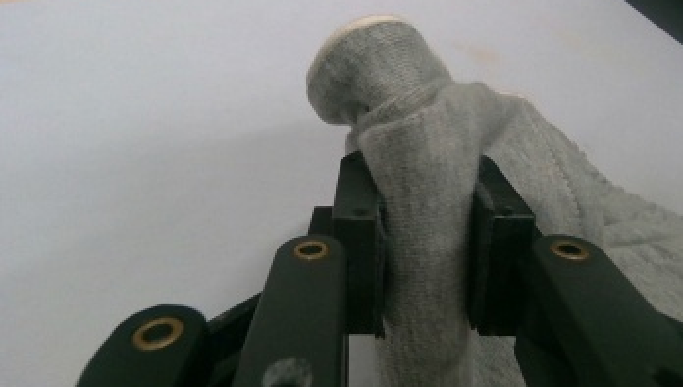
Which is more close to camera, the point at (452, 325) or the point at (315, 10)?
point at (452, 325)

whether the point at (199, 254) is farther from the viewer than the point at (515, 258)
Yes

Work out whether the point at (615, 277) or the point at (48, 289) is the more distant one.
point at (48, 289)

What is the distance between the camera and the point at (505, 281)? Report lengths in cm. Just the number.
7.9

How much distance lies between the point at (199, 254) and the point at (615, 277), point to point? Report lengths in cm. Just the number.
15.1

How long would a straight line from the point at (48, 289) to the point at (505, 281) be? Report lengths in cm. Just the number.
15.7

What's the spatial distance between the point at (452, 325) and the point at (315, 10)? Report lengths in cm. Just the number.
24.3

